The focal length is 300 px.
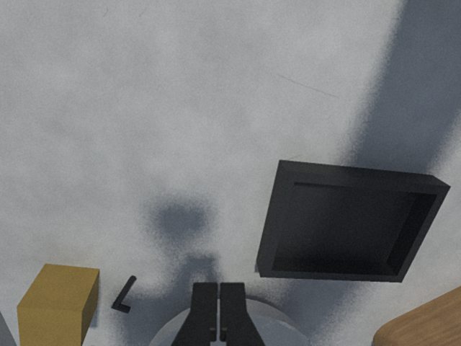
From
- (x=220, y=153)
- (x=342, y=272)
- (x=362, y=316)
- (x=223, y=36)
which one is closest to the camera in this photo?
(x=223, y=36)

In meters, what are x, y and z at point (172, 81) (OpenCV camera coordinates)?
(-0.037, -0.058, 0.188)

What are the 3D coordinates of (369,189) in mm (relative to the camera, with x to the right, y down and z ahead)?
(110, 13, 234)

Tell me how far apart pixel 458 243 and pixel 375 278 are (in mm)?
92

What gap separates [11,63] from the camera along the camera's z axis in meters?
0.175

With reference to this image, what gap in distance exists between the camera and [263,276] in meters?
0.240

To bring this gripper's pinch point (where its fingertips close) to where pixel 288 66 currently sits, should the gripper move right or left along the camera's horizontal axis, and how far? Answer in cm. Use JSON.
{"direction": "right", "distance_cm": 4.3}

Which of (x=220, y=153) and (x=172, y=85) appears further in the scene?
(x=220, y=153)

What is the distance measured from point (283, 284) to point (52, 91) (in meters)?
0.240

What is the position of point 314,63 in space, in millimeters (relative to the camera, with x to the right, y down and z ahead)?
(55, -71, 192)

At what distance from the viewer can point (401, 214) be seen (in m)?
0.248

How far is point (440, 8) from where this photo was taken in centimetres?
18.5

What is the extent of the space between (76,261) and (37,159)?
9.1 centimetres

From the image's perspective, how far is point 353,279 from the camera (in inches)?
9.90

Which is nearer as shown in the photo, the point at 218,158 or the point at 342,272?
the point at 218,158

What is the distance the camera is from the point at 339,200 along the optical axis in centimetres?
23.6

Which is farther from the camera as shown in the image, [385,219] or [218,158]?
[385,219]

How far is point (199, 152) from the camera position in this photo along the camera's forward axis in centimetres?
21.0

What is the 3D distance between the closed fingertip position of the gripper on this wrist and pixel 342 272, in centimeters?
15.6

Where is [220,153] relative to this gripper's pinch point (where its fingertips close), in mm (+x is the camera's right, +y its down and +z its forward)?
(-2, -66, 79)

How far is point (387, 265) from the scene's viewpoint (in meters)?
0.266

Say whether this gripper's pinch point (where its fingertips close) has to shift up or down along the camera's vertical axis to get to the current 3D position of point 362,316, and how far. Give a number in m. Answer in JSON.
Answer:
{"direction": "down", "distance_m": 0.096}

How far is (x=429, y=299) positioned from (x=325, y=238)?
153 millimetres

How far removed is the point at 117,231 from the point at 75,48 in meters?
0.132

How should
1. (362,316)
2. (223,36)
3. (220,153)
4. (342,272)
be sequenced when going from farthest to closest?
(362,316) > (342,272) > (220,153) > (223,36)

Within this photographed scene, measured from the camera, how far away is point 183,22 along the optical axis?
17.4 cm

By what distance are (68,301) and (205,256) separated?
4.12 inches
